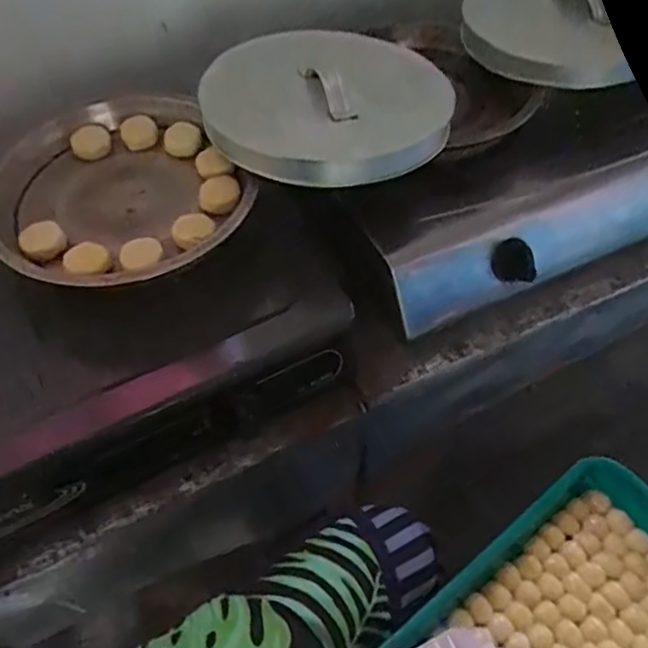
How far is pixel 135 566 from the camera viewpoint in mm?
644

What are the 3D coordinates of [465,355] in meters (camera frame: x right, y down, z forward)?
(0.154, 0.034, 0.665)

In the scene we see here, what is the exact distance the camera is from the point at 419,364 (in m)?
0.64

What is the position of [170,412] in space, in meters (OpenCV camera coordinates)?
(-0.135, 0.077, 0.536)

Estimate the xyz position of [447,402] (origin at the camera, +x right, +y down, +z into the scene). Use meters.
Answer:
(0.149, 0.095, 0.741)

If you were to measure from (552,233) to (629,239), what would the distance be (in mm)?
114

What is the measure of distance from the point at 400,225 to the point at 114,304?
30.1 centimetres

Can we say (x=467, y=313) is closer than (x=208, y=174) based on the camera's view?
No

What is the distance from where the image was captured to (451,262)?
0.63 meters

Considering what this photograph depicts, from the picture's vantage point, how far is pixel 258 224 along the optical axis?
0.58 m

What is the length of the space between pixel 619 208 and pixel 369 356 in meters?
0.34

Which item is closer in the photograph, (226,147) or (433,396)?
(226,147)

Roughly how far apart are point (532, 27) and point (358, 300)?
368 mm

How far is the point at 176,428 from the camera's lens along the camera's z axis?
543 millimetres

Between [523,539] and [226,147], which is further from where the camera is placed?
[226,147]

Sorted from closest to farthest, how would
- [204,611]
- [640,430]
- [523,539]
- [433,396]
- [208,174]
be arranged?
1. [204,611]
2. [523,539]
3. [208,174]
4. [433,396]
5. [640,430]

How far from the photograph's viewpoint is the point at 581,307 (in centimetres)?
70.2

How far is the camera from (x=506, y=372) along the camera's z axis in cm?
76.0

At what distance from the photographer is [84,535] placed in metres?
0.56

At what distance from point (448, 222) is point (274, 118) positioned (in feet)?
0.67

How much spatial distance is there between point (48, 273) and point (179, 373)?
16.3 centimetres

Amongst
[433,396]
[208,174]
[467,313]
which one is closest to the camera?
[208,174]

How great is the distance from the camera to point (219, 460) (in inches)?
23.22
